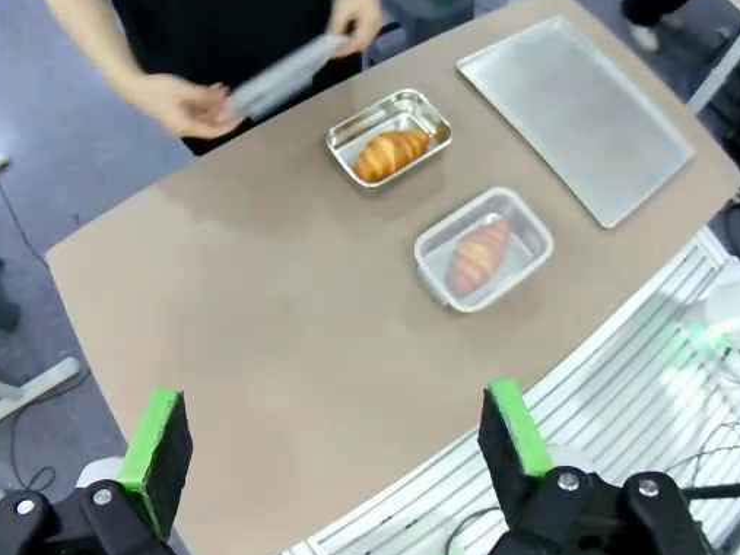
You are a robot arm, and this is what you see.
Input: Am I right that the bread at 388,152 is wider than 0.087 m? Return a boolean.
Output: false
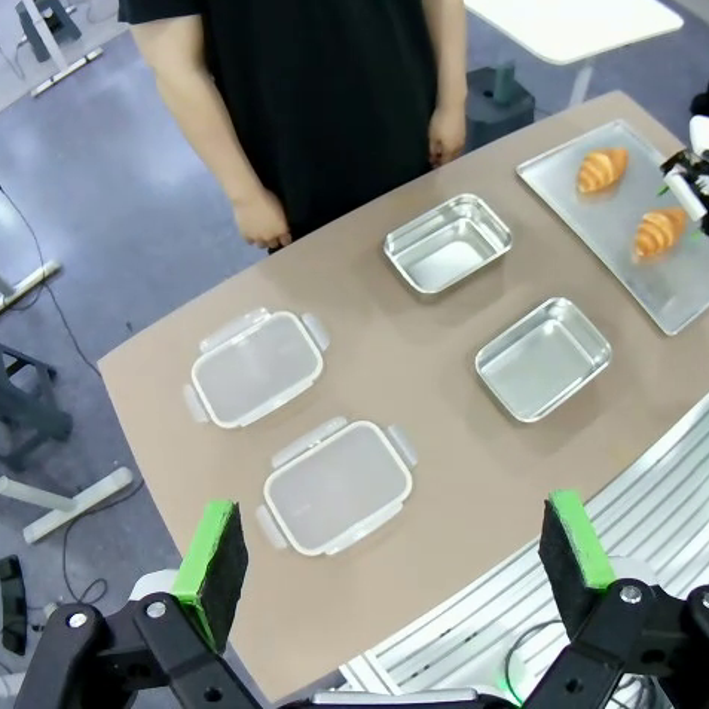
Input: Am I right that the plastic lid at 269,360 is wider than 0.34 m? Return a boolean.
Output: false
